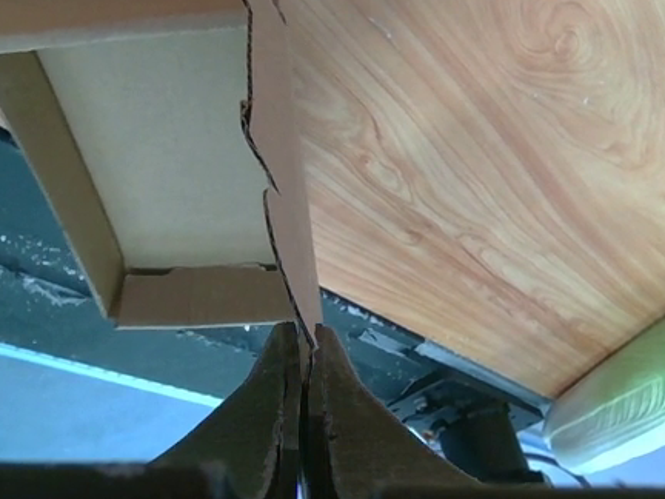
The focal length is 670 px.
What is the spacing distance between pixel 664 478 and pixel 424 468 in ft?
2.57

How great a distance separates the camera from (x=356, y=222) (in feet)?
1.07

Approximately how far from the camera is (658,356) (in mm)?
515

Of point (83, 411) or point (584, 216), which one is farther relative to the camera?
point (83, 411)

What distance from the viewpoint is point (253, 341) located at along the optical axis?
1.275 ft

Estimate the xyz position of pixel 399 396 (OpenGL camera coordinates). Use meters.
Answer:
(0.051, -0.114, -0.516)

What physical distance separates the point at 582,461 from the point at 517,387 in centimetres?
10.1

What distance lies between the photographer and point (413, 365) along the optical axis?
1.572 ft

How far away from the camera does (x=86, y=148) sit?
236mm

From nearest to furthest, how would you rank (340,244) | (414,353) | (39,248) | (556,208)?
(39,248), (340,244), (556,208), (414,353)

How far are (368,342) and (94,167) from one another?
237 mm

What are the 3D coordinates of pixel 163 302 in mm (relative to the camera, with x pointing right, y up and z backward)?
(-69, -22, -272)

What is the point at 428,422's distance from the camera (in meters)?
0.55

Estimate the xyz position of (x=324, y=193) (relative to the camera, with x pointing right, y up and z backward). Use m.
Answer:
(-0.004, 0.025, -0.302)

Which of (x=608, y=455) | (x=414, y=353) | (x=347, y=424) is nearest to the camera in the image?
(x=347, y=424)

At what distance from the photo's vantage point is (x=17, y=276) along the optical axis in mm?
287

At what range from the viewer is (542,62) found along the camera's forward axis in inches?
10.61

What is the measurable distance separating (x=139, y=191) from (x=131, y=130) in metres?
0.03

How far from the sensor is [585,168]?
13.28 inches

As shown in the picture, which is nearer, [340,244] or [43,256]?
[43,256]

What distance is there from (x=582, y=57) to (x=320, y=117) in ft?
0.36

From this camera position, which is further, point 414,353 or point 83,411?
point 414,353

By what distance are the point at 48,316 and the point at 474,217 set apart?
21.8 cm
